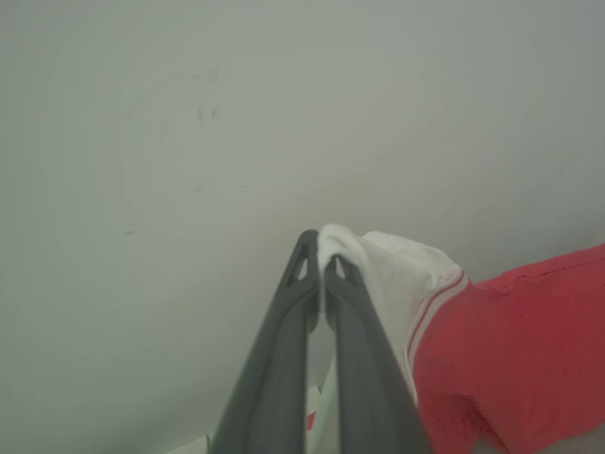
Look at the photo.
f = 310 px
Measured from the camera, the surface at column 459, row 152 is 38 centimetres away.
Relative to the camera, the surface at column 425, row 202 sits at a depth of 41 centimetres.
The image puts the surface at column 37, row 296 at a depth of 37 centimetres.
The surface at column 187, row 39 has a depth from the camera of 28 centimetres.
